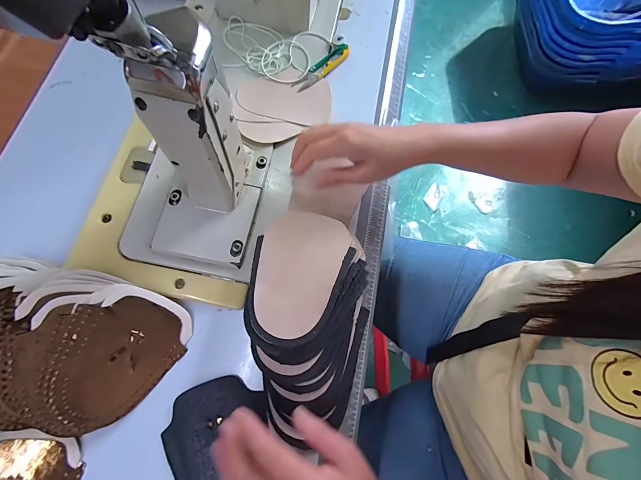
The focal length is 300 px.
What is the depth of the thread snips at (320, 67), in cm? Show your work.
Edges: (297, 91), (349, 47)
Actual span ≈ 9.6 cm
Span in the image = √((349 - 297)² + (91 - 47)²) = 68 px
Distance = focal length · actual span / span in the image = 300 · 9.6 / 68 = 42.4 cm
